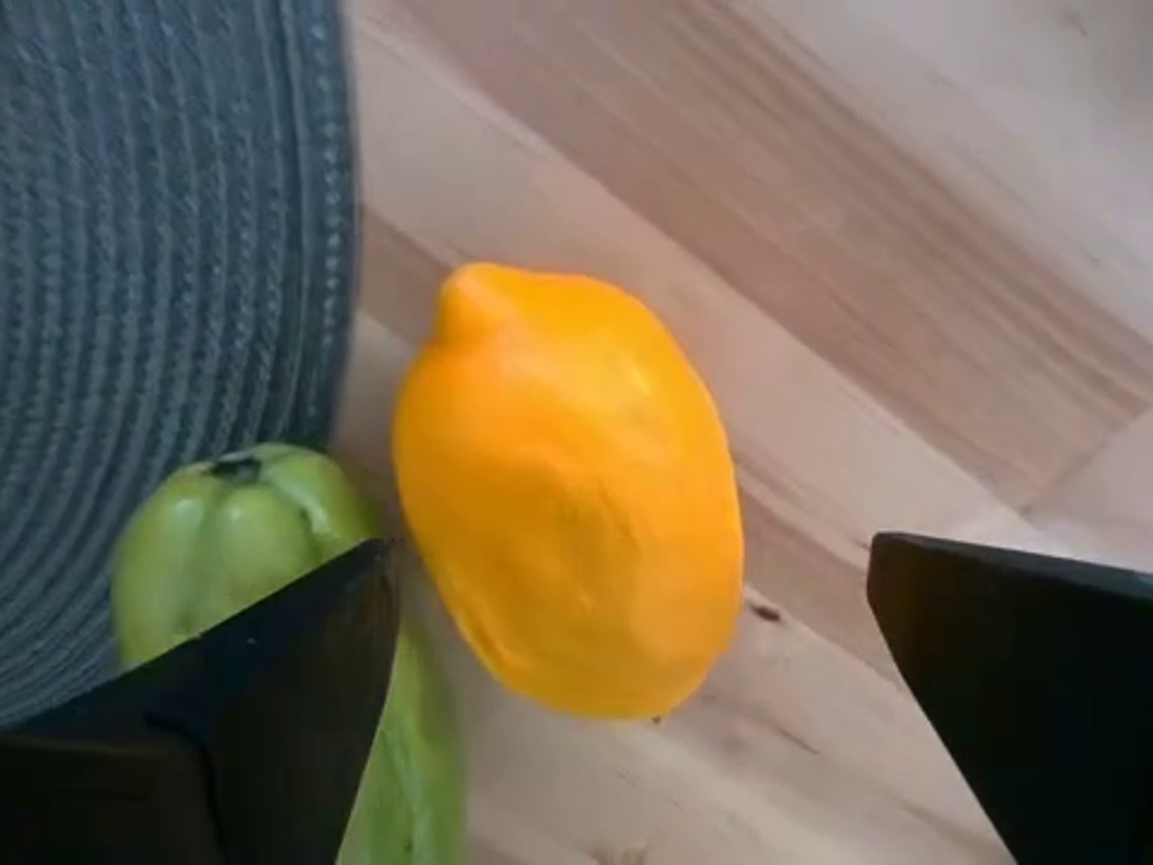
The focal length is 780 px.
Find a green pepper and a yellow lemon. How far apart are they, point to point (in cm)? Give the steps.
Green pepper: pixel (229, 541), depth ~ 11.3 cm
Yellow lemon: pixel (565, 491), depth ~ 10.8 cm
Gap across the image ~ 5.0 cm
Depth gap = 11.3 - 10.8 = 0.5 cm
Distance = sqrt(gap across the image**2 + depth gap**2) = sqrt(5.0**2 + 0.5**2) = 5.0 cm
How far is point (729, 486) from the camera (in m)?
0.125
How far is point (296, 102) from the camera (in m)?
0.129
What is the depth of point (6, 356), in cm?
15.7
